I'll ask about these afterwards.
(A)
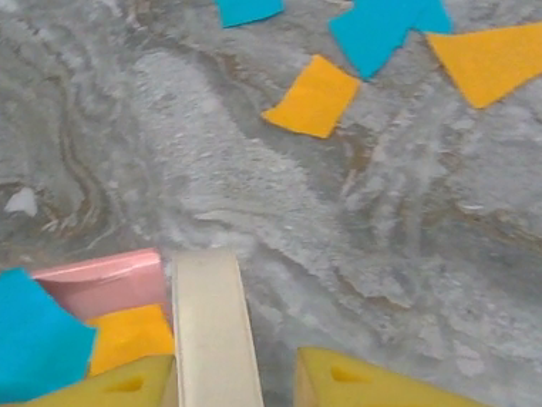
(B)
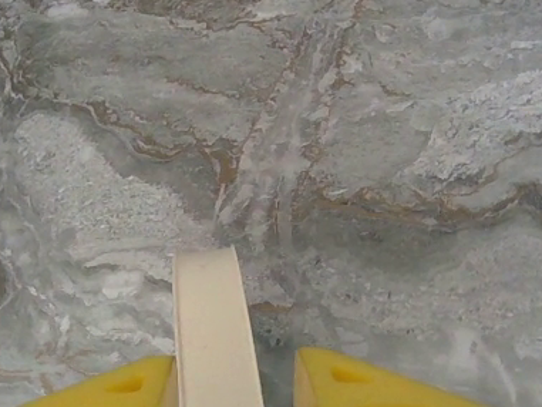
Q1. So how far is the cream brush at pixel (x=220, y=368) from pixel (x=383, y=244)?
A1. Close to 136 millimeters.

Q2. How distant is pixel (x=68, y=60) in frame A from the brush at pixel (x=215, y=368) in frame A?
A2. I'd say 286 millimeters.

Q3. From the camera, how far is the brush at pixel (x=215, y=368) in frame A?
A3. Maybe 152 millimeters.

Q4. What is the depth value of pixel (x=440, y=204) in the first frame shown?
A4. That's 294 millimeters.

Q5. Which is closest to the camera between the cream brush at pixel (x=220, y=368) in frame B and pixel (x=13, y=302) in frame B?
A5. The cream brush at pixel (x=220, y=368) in frame B is in front.

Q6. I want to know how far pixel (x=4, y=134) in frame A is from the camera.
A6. 348 millimeters from the camera.

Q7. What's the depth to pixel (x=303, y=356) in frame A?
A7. 90 millimeters or so.

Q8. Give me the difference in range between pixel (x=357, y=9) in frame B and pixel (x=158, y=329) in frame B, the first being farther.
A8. Close to 52 millimeters.

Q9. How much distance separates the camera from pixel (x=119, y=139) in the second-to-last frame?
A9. Maybe 336 millimeters.

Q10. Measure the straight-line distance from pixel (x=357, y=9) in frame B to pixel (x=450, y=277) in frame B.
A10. I get 170 millimeters.

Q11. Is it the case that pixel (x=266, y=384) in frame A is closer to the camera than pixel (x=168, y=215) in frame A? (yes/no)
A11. yes

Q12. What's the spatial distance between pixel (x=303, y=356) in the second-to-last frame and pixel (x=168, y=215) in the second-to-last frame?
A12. Approximately 230 millimeters.

